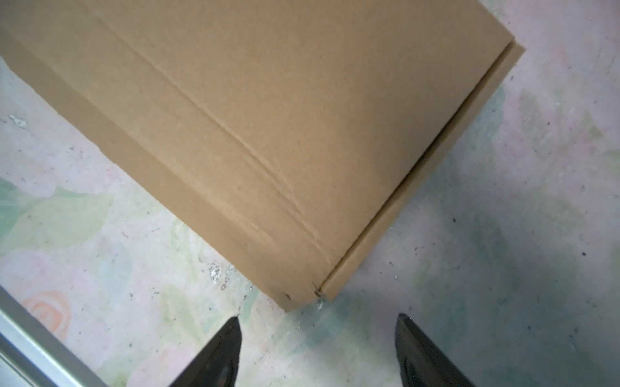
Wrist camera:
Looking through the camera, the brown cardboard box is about 92mm away.
